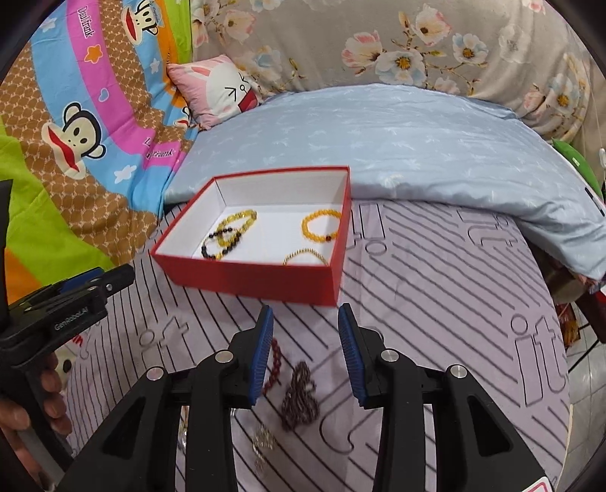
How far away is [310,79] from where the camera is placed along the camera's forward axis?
0.851m

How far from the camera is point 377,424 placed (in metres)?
0.151

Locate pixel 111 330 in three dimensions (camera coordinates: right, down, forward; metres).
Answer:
(-0.290, 0.114, 0.251)

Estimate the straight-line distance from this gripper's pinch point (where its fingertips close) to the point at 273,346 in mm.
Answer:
106

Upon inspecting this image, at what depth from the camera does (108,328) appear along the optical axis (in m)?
0.254

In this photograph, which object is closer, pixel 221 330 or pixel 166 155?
pixel 221 330

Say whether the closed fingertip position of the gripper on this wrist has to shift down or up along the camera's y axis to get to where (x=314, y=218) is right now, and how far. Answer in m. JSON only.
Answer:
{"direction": "up", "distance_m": 0.090}

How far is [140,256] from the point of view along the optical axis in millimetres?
358

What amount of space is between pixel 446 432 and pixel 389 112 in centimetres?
76.8

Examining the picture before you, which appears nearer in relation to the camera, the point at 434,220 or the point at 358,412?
the point at 358,412

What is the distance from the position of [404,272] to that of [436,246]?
64mm

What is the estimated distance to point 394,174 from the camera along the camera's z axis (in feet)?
1.082

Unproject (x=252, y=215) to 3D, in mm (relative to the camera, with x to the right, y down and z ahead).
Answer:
(-82, -61, 364)

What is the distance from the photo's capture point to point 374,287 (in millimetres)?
246

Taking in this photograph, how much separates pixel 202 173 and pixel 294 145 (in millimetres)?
209

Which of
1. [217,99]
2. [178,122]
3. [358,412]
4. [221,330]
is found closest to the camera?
[358,412]

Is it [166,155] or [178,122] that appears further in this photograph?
[178,122]

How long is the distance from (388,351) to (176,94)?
41.28 inches

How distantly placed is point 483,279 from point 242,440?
0.305 metres

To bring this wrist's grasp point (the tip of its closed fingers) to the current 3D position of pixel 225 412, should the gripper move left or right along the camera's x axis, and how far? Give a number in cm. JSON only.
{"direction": "left", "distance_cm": 2.4}

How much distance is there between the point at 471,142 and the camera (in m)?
0.420

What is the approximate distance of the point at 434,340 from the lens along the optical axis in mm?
189

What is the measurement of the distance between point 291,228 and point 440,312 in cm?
22.5

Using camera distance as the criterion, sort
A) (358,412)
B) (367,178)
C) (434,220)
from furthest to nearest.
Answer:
1. (367,178)
2. (434,220)
3. (358,412)

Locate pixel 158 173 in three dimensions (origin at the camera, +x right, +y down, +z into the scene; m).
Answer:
(-0.350, -0.194, 0.463)

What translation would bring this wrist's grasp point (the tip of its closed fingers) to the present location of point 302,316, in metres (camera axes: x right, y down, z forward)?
(-0.003, 0.028, 0.107)

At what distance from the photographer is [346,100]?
2.394 ft
